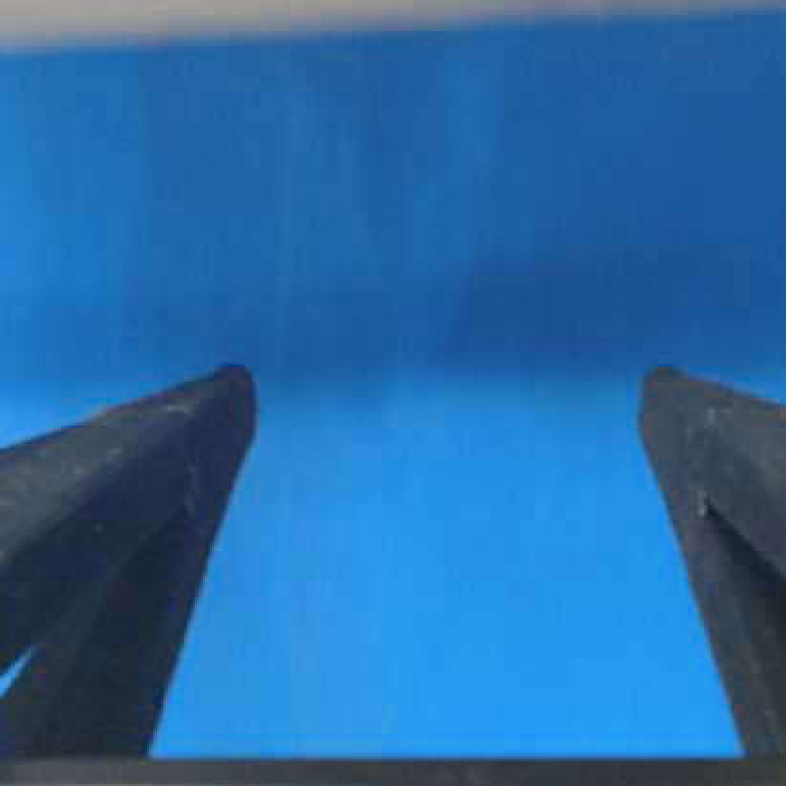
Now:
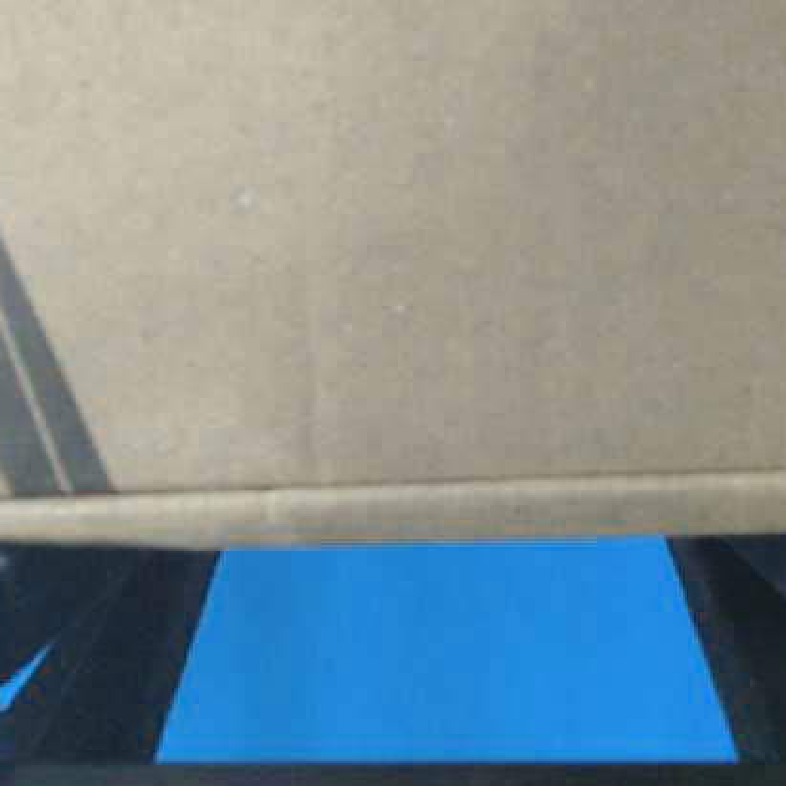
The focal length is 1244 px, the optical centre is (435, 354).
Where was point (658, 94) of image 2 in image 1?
out of view
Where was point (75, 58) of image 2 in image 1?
out of view
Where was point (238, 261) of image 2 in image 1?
out of view
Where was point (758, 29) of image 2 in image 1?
out of view
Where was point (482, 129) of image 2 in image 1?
out of view
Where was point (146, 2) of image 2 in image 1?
out of view
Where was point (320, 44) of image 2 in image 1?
out of view
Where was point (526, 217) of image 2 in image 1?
out of view
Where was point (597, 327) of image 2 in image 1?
out of view
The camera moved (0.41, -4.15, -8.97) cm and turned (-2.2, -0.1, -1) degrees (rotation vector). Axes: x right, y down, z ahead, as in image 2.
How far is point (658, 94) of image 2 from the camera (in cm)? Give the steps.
Same point in image 1: out of view, so can't triangulate
Estimated depth ≈ 8.5 cm
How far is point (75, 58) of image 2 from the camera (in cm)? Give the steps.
Same point in image 1: out of view, so can't triangulate
Estimated depth ≈ 8.5 cm
